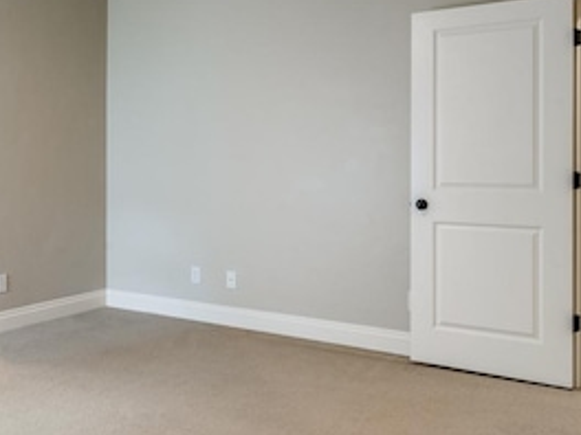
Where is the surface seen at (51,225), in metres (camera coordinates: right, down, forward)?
(-1.75, 0.06, 4.47)

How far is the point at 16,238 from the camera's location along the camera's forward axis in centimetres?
420

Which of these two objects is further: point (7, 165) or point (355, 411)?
point (7, 165)

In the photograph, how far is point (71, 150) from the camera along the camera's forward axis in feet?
15.1

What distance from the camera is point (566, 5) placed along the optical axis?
3.34m

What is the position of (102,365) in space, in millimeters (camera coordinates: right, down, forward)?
(-1067, 825, 3535)

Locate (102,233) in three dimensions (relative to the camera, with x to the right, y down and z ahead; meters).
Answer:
(-1.52, 0.13, 4.96)

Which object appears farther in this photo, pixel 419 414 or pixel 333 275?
pixel 333 275

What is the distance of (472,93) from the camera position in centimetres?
358

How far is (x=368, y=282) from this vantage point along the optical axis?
409 cm

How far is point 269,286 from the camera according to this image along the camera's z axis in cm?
440

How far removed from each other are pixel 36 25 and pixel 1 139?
0.88 metres

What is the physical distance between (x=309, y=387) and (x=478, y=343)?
97 cm

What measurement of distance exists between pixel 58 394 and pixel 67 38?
8.80 ft

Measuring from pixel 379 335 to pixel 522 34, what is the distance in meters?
1.89

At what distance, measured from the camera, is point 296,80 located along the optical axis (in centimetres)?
420

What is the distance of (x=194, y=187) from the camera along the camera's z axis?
15.2 ft

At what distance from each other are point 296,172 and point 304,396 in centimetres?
156

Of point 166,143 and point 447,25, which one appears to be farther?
point 166,143

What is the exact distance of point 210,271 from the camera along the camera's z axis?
4.61 meters

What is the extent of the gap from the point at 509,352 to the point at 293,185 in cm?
157
